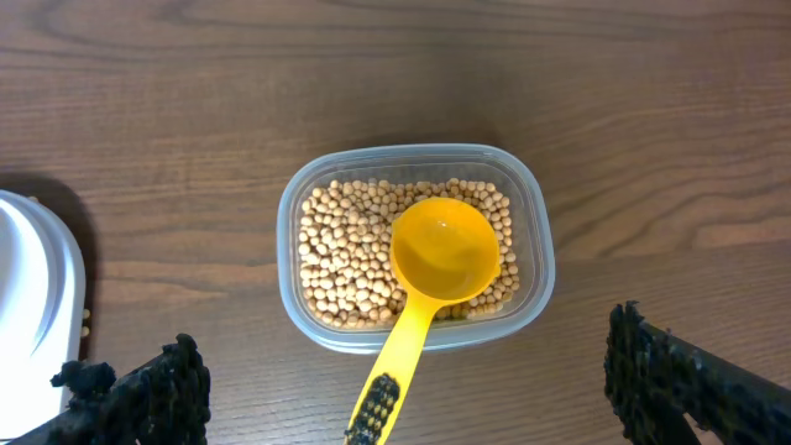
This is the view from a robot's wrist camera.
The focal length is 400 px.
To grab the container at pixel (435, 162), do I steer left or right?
Right for the container at pixel (435, 162).
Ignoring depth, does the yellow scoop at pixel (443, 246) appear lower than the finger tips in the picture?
No.
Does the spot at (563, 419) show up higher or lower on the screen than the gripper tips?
In the picture, the spot at (563, 419) appears lower than the gripper tips.
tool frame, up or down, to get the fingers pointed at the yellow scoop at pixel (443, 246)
You'd move down.
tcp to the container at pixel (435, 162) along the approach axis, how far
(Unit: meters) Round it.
The container at pixel (435, 162): 0.18 m.
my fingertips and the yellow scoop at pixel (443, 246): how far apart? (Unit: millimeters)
The gap is 158 mm.
